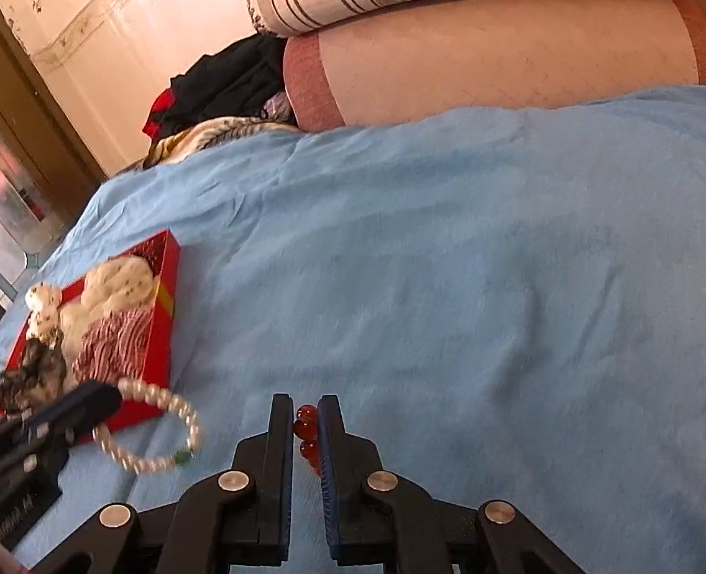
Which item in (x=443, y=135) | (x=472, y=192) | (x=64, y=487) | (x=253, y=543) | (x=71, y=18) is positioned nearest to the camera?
(x=253, y=543)

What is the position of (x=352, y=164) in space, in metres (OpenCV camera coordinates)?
(0.001, -0.148, 0.447)

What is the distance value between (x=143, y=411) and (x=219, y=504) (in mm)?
229

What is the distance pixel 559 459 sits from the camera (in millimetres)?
157

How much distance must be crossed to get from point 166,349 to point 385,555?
283 millimetres

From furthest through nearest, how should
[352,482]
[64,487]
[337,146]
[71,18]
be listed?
[71,18]
[337,146]
[64,487]
[352,482]

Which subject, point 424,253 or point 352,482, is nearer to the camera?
point 352,482

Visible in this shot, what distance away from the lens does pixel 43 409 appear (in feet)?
0.447

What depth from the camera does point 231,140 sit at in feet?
2.146

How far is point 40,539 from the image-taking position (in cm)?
17.7

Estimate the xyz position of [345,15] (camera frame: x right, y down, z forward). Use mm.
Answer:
(5, -416, 477)

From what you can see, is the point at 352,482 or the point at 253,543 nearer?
the point at 253,543

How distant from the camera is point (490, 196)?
319 millimetres

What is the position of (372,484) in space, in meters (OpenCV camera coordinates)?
(0.005, 0.044, 0.077)

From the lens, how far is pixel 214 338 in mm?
301

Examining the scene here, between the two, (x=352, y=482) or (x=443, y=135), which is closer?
(x=352, y=482)

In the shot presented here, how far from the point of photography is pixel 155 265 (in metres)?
0.394

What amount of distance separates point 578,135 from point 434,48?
0.829 ft

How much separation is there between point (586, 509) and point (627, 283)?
0.153 m

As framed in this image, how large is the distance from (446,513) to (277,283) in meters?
0.270

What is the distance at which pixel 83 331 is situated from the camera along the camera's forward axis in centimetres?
31.1

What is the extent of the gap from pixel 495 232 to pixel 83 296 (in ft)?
1.368

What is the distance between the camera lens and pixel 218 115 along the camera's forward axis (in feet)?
2.242
